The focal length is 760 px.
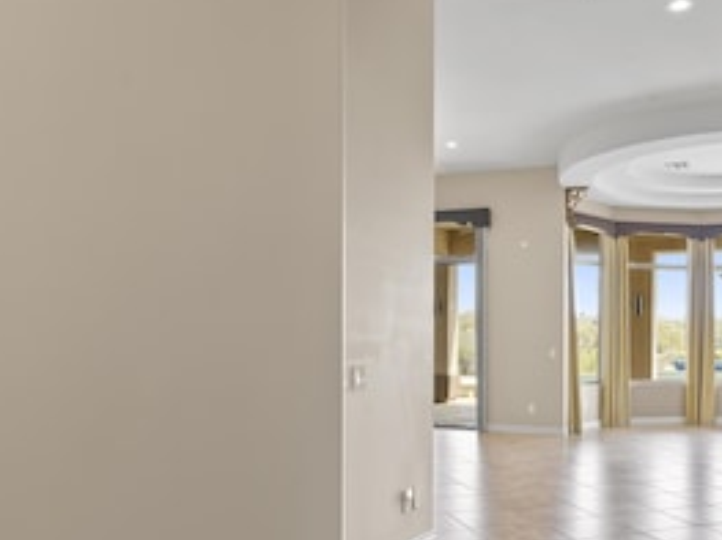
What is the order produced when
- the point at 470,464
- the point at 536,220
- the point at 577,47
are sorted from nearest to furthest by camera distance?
1. the point at 577,47
2. the point at 470,464
3. the point at 536,220

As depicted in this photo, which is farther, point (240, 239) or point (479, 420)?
point (479, 420)

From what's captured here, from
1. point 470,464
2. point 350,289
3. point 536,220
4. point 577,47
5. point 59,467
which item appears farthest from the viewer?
point 536,220

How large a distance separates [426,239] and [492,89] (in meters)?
2.85

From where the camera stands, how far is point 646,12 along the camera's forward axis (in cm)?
520

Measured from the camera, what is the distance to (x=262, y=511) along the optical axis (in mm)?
2571

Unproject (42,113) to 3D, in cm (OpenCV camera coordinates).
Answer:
(-88, -43, 243)

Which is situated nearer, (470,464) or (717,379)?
(470,464)

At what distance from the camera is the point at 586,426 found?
1031cm

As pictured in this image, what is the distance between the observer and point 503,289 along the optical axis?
10024 millimetres

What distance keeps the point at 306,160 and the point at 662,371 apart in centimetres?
998

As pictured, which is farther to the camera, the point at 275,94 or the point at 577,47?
the point at 577,47

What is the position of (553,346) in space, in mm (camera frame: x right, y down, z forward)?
(2562, 1017, 9658)

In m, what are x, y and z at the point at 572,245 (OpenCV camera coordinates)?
(2.89, -0.32, 9.99)

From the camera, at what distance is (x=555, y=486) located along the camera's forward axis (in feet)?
20.6

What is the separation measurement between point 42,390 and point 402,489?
7.88ft

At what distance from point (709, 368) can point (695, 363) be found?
217 mm

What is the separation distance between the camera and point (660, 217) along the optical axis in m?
11.0

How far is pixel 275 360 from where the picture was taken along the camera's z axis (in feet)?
8.63

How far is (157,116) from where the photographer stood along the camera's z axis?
2.57 metres

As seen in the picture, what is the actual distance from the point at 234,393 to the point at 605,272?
8977mm

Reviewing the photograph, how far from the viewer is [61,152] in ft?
8.04

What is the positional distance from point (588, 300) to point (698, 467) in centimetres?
399
